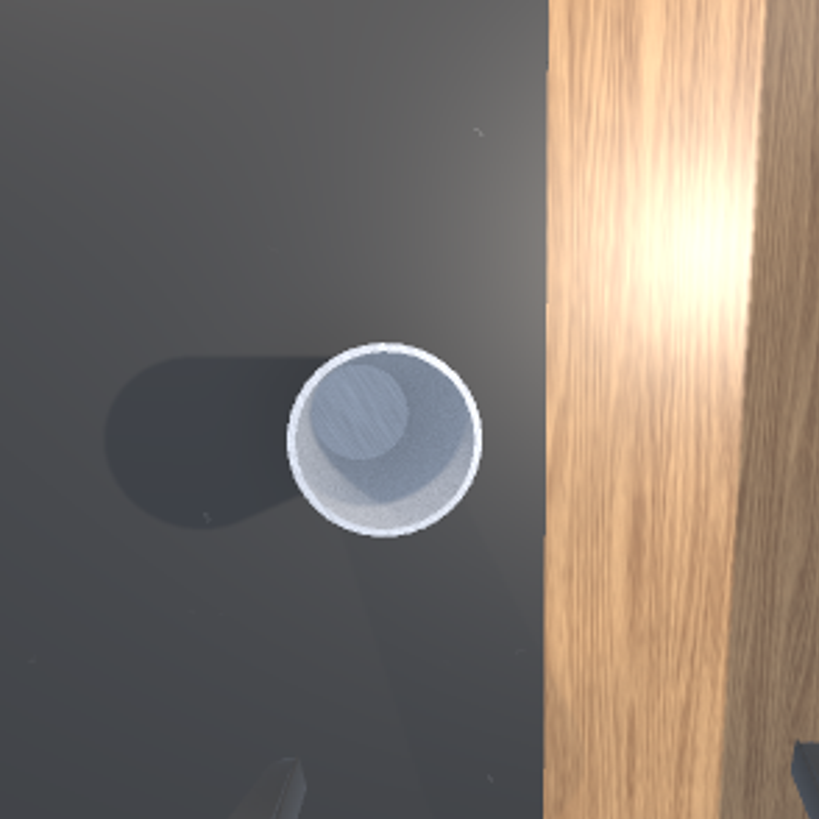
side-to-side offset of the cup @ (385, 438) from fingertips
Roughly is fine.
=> left 69 millimetres
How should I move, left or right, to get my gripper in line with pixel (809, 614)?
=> right
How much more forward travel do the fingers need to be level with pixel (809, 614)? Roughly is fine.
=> 293 millimetres
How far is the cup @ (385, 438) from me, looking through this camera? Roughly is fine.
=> 388 millimetres
